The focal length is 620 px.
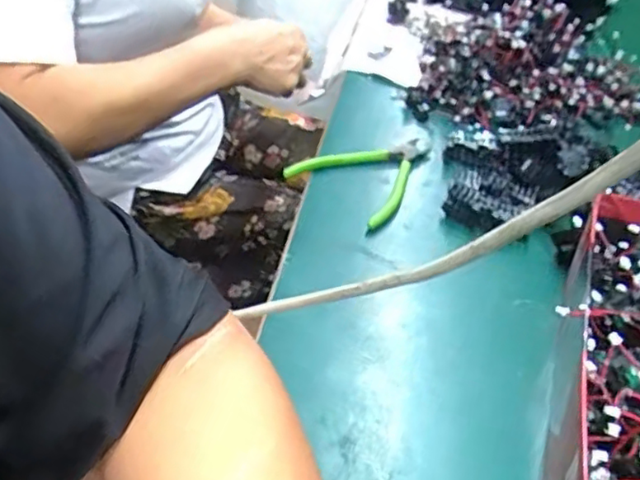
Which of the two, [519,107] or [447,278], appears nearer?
[447,278]

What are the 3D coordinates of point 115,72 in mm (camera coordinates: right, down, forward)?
(-185, -152, 569)

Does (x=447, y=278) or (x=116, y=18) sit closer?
(x=447, y=278)

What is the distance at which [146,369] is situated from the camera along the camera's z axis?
0.995ft

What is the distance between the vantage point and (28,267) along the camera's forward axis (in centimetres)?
26.0

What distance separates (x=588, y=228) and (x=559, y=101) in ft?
0.948

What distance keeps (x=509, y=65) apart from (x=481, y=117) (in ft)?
0.221

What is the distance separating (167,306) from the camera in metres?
0.313

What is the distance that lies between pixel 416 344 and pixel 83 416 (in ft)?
0.748

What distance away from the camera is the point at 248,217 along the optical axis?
0.871 metres

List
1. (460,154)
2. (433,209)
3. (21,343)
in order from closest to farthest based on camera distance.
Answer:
(21,343) → (433,209) → (460,154)

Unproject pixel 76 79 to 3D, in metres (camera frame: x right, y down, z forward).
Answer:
(-0.218, -0.143, 0.561)

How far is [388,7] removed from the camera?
0.824 metres

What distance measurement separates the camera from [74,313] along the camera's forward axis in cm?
28.1

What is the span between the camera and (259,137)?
0.911 m

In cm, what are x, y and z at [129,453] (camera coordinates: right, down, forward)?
(-8.8, 9.8, 28.9)

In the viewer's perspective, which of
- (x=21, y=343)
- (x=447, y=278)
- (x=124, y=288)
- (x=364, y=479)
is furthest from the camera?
(x=447, y=278)

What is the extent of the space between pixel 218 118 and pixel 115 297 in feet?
2.053

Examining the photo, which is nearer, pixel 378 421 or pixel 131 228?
pixel 131 228

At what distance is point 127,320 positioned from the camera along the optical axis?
0.982 ft

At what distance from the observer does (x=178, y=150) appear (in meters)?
0.802

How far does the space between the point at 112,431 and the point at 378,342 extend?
19.9 centimetres

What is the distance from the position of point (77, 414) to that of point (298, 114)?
0.666 meters
